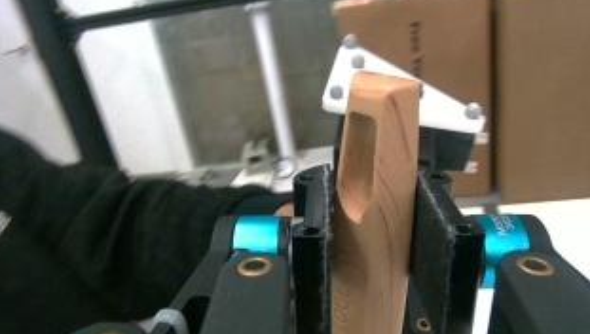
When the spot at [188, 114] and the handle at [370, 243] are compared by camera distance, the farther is the spot at [188, 114].
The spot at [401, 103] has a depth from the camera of 0.090 m.
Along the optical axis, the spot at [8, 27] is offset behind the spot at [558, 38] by 0.969 m.
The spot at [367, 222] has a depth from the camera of 0.094 m.
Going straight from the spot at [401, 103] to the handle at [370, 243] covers 0.033 m.
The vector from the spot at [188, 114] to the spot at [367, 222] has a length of 2.520 m.
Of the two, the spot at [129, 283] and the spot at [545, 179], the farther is the spot at [545, 179].
